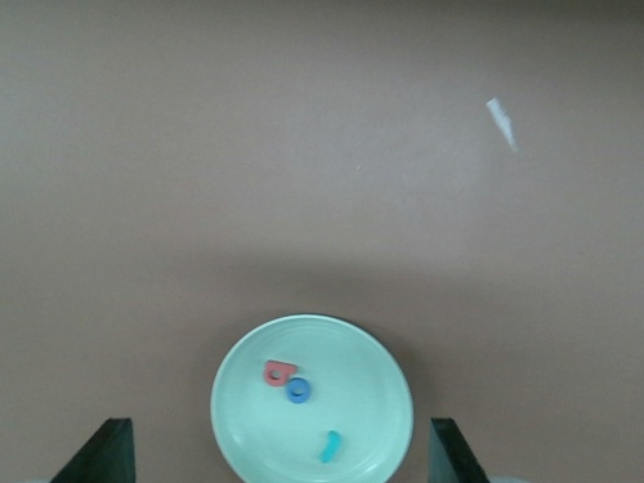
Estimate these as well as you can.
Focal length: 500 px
Prompt: Give an estimate of the distance between the green plate located at (260, 439) and the spot at (514, 482).
A: 0.529 m
B: 0.259 m
C: 0.370 m
Response: B

Prompt: Estimate the real-world distance between the spot at (590, 263) and the spot at (334, 192).
A: 0.084 m
B: 0.175 m
C: 0.254 m
D: 0.121 m
Response: C

Prompt: Less than 1 m between the lens and the green plate located at (260, 439)?
A: No
B: Yes
Response: B

Prompt: What is the true 3D distance from the spot at (307, 264) to the spot at (606, 416)?
A: 0.186 m
B: 0.571 m
C: 0.326 m
Response: C

Prompt: What's the spatial distance between the spot at (126, 8) and the spot at (108, 62)?
A: 0.033 m
B: 0.057 m
C: 0.101 m
Response: B

